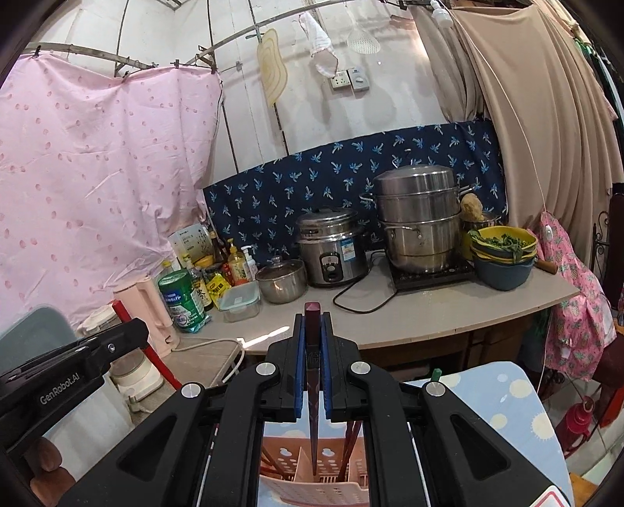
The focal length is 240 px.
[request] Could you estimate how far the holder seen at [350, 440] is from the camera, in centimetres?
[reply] 21.4 cm.
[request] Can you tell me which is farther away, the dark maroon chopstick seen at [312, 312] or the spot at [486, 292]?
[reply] The spot at [486, 292].
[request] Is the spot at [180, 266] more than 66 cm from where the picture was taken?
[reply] Yep.
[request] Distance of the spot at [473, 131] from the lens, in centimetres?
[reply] 78.1 cm.
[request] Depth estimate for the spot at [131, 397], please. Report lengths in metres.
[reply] 0.384 m.
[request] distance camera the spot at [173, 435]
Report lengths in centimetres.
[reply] 4.1 cm.
